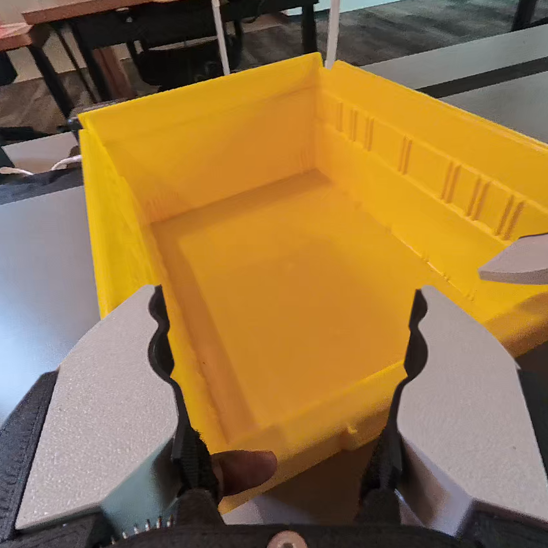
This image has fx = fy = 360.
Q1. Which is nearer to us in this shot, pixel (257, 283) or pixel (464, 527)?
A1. pixel (464, 527)

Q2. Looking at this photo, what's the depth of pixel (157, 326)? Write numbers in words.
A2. one hundred millimetres

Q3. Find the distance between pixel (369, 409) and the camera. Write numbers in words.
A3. one hundred thirty-eight millimetres

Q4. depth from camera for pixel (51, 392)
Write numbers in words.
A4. eighty millimetres

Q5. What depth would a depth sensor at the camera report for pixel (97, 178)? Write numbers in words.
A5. two hundred forty-one millimetres

